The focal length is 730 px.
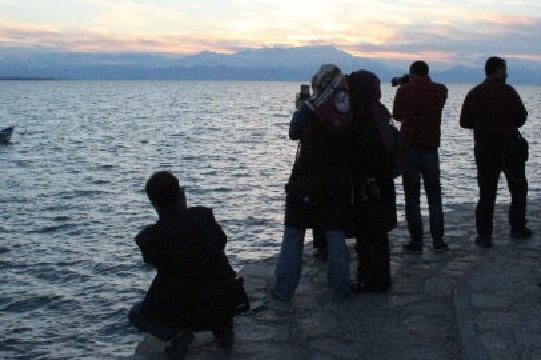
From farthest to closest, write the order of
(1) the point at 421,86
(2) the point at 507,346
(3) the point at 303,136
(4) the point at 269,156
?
(4) the point at 269,156, (1) the point at 421,86, (3) the point at 303,136, (2) the point at 507,346

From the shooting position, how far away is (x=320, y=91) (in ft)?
20.3

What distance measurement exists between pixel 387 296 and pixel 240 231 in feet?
32.5

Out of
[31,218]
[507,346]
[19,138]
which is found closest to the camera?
[507,346]

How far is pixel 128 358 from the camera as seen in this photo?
226 inches

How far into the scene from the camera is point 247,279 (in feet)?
25.2

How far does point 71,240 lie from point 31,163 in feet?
64.3

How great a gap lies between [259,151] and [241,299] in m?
34.7

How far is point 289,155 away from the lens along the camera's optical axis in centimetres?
3864

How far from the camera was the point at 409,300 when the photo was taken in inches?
265

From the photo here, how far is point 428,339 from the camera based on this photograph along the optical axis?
19.0ft

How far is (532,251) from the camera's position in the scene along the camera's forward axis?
7.91 metres

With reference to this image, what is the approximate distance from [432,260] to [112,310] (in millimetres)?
4864

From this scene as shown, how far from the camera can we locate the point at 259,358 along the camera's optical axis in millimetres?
5586

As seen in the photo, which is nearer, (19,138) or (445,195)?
(445,195)

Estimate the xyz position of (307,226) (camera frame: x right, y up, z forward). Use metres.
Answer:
(0.32, -0.40, 6.35)

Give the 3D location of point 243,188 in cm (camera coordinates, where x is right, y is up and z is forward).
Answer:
(-93, -29, 2457)

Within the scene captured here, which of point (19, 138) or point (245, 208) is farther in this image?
point (19, 138)

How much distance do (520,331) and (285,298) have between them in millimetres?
2235

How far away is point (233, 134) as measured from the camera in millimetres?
55017

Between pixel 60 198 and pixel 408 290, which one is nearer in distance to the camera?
pixel 408 290

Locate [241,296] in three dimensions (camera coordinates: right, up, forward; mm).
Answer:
(-226, -919, 5761)

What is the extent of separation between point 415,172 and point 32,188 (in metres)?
19.7
